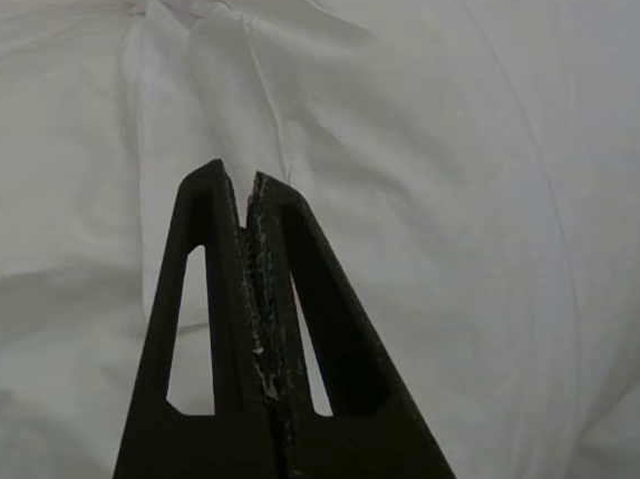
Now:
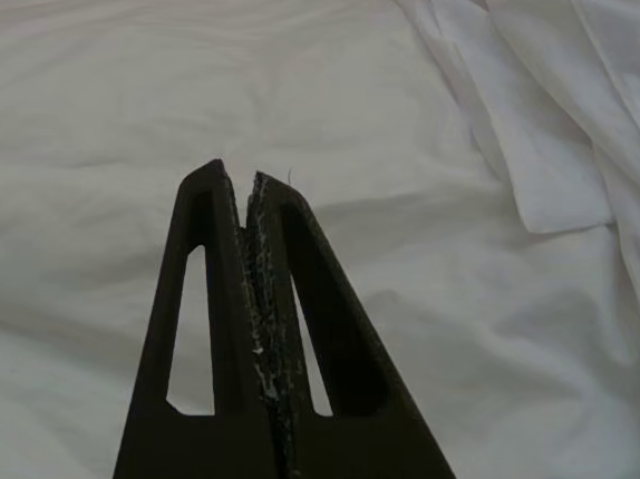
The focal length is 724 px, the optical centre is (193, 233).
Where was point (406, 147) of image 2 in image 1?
[49, 210]
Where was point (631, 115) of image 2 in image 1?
[287, 176]
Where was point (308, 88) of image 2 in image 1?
out of view
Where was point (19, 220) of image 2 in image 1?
out of view
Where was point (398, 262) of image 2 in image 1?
[22, 355]
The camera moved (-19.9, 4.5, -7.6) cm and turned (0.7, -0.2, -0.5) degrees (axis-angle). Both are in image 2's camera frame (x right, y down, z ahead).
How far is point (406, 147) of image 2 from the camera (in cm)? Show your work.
Same point in image 1: (49, 210)
Lens distortion: small
Without the rotation = (49, 210) rotated by (-0.7, 0.2, 0.5) degrees = (52, 218)
Parallax in x = 52 − 406 = -354 px
Pixels from centre = 52 − 193 = -141 px
Depth = (focal length × move right − pixels from centre × move ahead) / parallax = (724 × (-19.9) − (-141) × (-7.6)) / (-354) = (-14407.6 − 1071.6) / (-354) = -15479.2 / (-354) = 43.7 cm
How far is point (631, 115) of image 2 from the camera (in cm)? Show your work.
Same point in image 1: (287, 176)
Lens distortion: small
Without the rotation = (287, 176) rotated by (-0.7, 0.2, 0.5) degrees = (290, 186)
Parallax in x = 290 − 631 = -341 px
Pixels from centre = 290 − 193 = 97 px
Depth = (focal length × move right − pixels from centre × move ahead) / parallax = (724 × (-19.9) − 97 × (-7.6)) / (-341) = (-14407.6 − (-737.2)) / (-341) = -13670.4 / (-341) = 40.1 cm
